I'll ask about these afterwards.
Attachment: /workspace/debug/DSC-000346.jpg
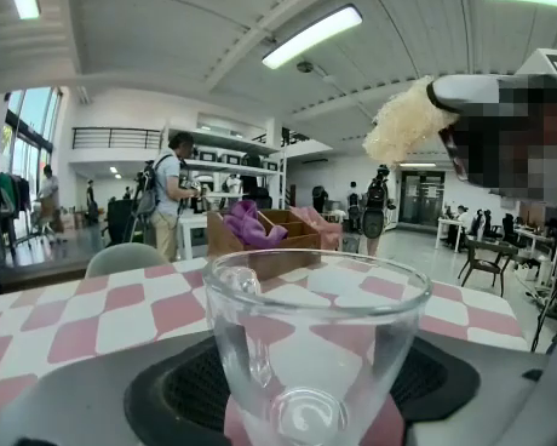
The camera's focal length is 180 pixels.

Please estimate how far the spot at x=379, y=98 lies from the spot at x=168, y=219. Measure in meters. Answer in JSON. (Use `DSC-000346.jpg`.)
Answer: {"estimate_m": 3.36}
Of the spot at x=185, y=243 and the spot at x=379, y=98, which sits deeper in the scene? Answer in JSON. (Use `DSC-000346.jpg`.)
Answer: {"estimate": "spot at x=379, y=98"}
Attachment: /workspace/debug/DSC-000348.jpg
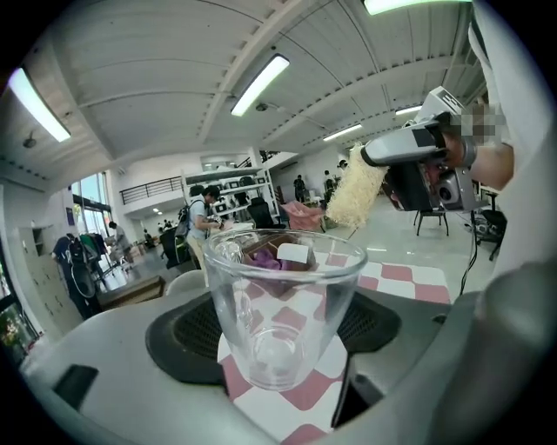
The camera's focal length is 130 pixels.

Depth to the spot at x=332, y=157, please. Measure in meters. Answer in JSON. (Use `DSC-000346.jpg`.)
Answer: {"estimate_m": 5.60}
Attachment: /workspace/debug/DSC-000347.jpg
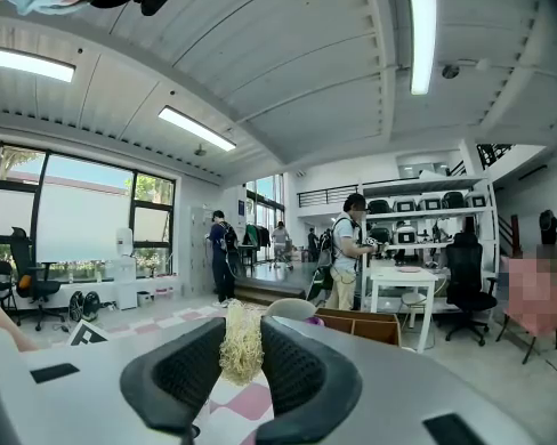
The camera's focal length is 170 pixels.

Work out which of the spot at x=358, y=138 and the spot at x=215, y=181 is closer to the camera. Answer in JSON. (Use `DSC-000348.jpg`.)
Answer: {"estimate": "spot at x=215, y=181"}
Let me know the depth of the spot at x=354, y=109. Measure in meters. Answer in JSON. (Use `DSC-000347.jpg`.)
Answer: {"estimate_m": 2.21}
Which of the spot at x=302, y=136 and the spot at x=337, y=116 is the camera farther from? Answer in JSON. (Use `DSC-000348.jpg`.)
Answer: {"estimate": "spot at x=302, y=136"}
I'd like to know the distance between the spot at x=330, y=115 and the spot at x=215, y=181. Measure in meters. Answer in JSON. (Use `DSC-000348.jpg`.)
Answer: {"estimate_m": 3.35}
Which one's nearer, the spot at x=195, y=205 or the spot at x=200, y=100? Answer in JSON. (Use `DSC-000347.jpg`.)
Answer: {"estimate": "spot at x=200, y=100"}
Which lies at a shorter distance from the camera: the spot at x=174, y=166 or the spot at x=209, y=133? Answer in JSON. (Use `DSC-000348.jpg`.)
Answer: {"estimate": "spot at x=209, y=133"}
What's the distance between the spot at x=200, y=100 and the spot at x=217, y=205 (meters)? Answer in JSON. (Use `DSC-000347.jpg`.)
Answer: {"estimate_m": 2.88}
